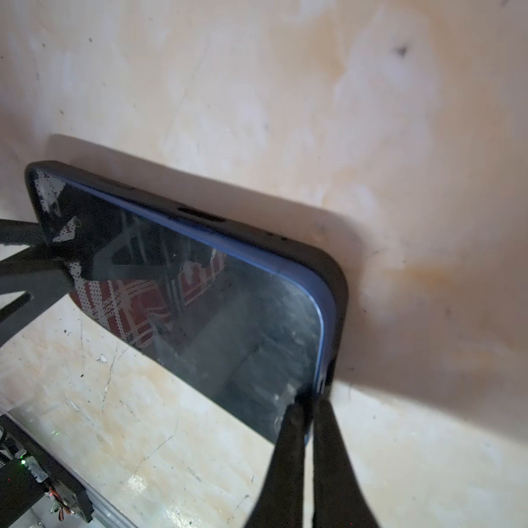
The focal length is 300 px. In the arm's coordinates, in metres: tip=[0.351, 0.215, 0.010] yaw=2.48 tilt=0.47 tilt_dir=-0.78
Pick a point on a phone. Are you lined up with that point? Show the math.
Phone: at (219, 295)
Going straight down, the gripper lands at: (323, 391)
Gap right in the image: about -0.031 m
Gap up in the image: about 0.035 m
Image right, in the arm's axes = (cos(yaw), sin(yaw)) = (cos(2.48), sin(2.48)) = (-0.789, 0.614)
Image up, in the arm's axes = (-sin(yaw), cos(yaw)) = (-0.614, -0.789)
Move = gap right * image right + gap up * image up = -0.031 * (-0.789, 0.614) + 0.035 * (-0.614, -0.789) = (0.003, -0.047) m
Target = tip + move = (0.351, 0.215) + (0.003, -0.047) = (0.354, 0.168) m
Length of the move = sqrt(0.003^2 + (-0.047)^2) = 0.047 m
Lined up (within 0.02 m)? 0.047 >= 0.02, so no
